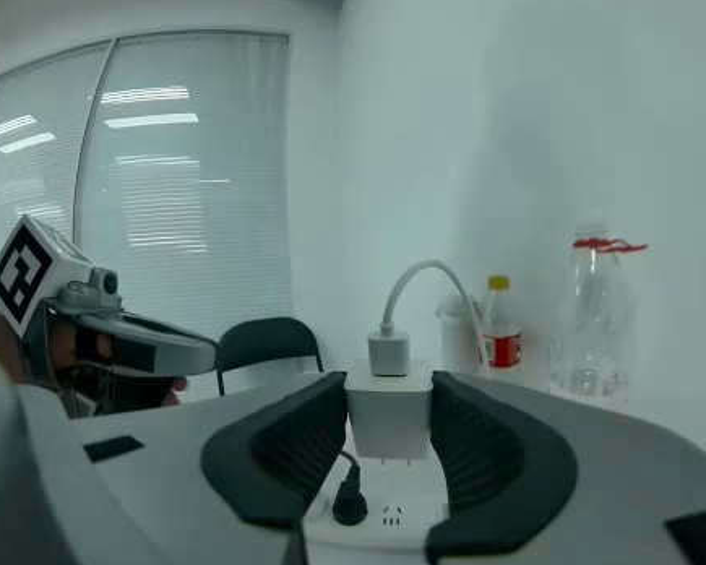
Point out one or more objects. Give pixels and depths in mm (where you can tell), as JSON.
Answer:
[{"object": "white charger", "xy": [391, 424], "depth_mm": 101}, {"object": "white power strip", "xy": [391, 515]}, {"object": "black plug", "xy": [348, 505]}]

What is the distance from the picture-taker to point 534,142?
235 mm

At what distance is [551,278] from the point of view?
24.9cm

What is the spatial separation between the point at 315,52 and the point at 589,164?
1.632m

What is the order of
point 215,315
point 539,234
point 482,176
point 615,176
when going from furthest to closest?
point 215,315, point 482,176, point 539,234, point 615,176

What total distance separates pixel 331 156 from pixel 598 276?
128.0 centimetres

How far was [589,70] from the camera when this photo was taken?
5.28 inches

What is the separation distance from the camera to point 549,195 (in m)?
0.234

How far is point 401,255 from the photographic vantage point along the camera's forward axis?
2.096 ft

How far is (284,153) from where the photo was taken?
1.150 meters

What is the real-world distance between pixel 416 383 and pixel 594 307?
0.241m

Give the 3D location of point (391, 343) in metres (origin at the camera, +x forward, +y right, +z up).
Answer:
(0.102, 0.016, -0.026)

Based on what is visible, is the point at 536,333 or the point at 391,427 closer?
the point at 391,427

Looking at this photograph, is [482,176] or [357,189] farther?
[357,189]

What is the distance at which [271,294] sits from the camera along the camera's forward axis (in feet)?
3.909

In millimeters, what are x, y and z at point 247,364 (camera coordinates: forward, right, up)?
(1042, -461, -358)

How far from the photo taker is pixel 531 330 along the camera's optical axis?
0.287 meters

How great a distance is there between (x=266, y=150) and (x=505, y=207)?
1.196 m
